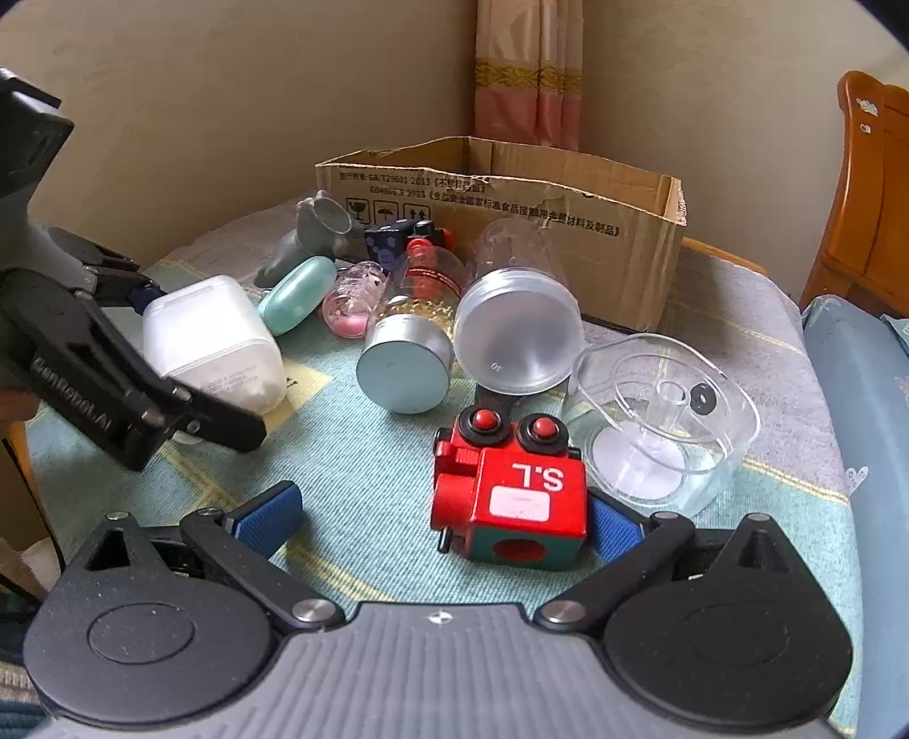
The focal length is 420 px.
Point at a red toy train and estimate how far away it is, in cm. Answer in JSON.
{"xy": [508, 501], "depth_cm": 12.5}
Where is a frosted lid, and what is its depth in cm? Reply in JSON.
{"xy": [517, 336], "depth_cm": 16.6}
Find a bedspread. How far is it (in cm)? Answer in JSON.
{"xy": [363, 511], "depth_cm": 15.1}
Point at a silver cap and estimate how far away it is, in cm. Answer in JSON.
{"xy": [407, 364], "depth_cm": 17.1}
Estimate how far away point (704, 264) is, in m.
0.358
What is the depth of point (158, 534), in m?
0.078
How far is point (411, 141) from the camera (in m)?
0.715
